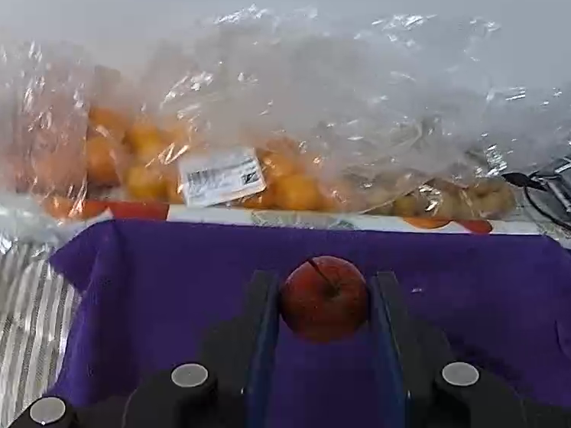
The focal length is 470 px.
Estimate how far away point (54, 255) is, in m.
0.230
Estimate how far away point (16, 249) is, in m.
0.249
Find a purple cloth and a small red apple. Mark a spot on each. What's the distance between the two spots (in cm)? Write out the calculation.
Purple cloth: pixel (482, 309), depth: about 30.6 cm
Small red apple: pixel (325, 296), depth: about 11.3 cm
Offset in the image plane: about 13.0 cm
Depth offset = 30.6 - 11.3 = 19.3 cm
Distance = sqrt(offset in the image plane^2 + depth offset^2) = sqrt(13.0^2 + 19.3^2) = 23.3 cm
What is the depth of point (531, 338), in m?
0.290
